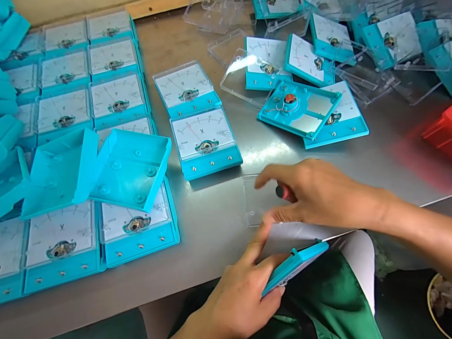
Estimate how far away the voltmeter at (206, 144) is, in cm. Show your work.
Endpoints: (196, 114), (215, 172)
Real size ≈ 10.8 cm
Apparent size = √((215 - 196)² + (172 - 114)²) = 61 px
Focal length ≈ 200 px
Distance from the camera = focal length × real size / apparent size = 200 × 10.8 / 61 = 35.4 cm
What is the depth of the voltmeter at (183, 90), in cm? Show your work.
Endpoints: (161, 100), (211, 82)
Real size ≈ 10.7 cm
Apparent size = √((211 - 161)² + (100 - 82)²) = 53 px
Distance from the camera = focal length × real size / apparent size = 200 × 10.7 / 53 = 40.4 cm
